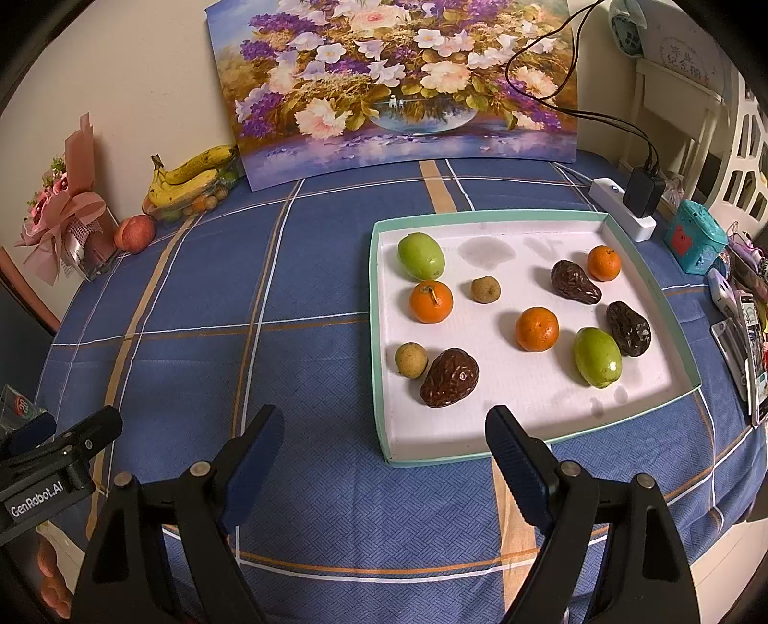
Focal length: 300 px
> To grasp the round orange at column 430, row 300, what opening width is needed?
about 3.4 cm
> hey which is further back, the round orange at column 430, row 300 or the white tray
the white tray
